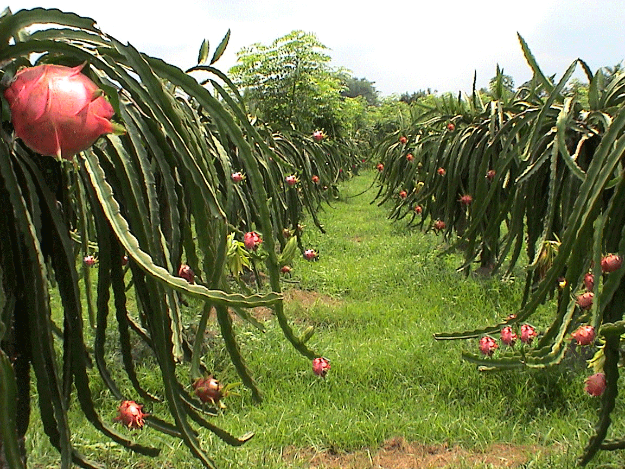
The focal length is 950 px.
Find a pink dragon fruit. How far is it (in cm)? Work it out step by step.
Location: (58, 110)
Opposite edges: (7, 89), (120, 132)
Span in the image = √((120 - 7)² + (132 - 89)²) = 121 px
True span ≈ 12.0 cm
Distance = focal length × true span / span in the image = 950 × 12.0 / 121 = 94.2 cm
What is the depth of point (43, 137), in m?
0.933
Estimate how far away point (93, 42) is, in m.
0.995
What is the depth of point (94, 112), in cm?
93.5
